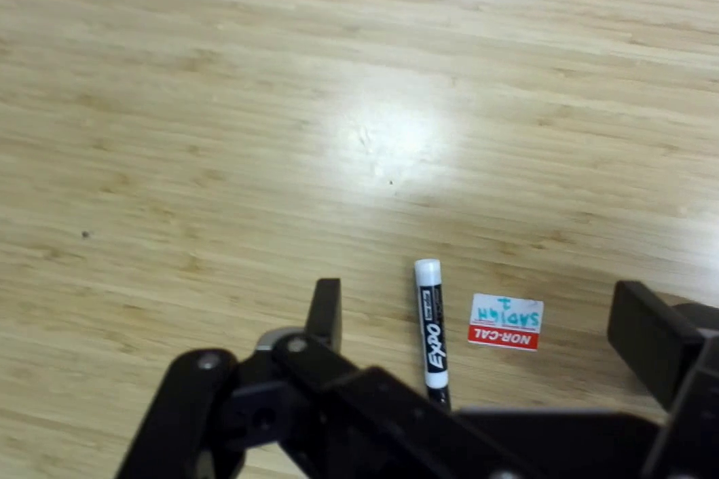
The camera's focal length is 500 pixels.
[request] check: width of the sticker located at (504, 317) < 10 cm? Return a boolean.
[reply] true
[request] What's the range from the camera to the marker located at (429, 279)? Use centimetres. Digits only.
[reply] 34.5
